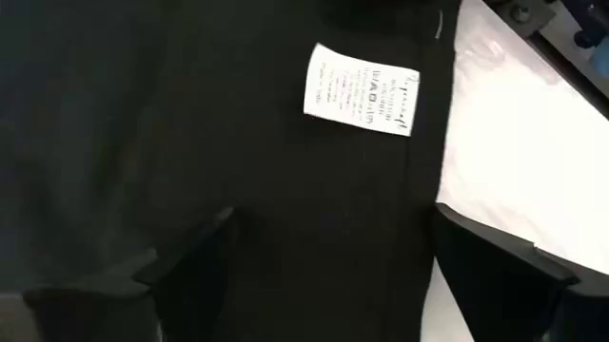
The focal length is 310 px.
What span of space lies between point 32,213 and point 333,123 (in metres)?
0.126

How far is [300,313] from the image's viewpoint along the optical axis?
11.5 centimetres

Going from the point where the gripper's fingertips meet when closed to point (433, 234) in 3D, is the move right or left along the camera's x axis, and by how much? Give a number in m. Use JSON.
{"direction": "right", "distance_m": 0.034}

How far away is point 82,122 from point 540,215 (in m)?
0.191

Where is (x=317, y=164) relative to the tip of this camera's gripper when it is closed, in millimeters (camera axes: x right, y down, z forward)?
(-6, -23, 15)

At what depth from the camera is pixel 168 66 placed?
0.442 ft

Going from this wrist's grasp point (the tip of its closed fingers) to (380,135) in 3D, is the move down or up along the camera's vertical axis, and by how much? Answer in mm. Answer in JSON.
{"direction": "up", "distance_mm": 35}

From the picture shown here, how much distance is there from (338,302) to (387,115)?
7.5cm

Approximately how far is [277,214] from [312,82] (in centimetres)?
5.4

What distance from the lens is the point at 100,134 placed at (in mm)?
130

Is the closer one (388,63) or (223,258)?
(223,258)

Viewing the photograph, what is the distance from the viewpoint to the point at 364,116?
122 mm

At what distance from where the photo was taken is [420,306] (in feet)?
0.373

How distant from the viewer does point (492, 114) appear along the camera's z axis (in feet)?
0.412

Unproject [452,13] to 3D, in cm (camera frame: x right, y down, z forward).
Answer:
(6.2, -6.9, 13.1)

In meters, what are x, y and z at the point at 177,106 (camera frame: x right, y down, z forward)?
(-0.055, -0.029, 0.131)

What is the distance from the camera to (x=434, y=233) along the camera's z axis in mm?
107

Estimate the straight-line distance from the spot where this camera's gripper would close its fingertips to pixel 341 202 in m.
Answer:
0.014

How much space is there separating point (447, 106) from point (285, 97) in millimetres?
67

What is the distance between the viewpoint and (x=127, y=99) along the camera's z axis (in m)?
0.133

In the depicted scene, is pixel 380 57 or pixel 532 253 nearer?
pixel 532 253

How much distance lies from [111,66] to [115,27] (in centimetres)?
1.8

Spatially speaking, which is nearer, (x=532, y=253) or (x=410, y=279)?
(x=532, y=253)

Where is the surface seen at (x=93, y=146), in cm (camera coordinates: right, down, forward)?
(-9.0, -1.1, 12.8)

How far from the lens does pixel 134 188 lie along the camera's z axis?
12.4 centimetres
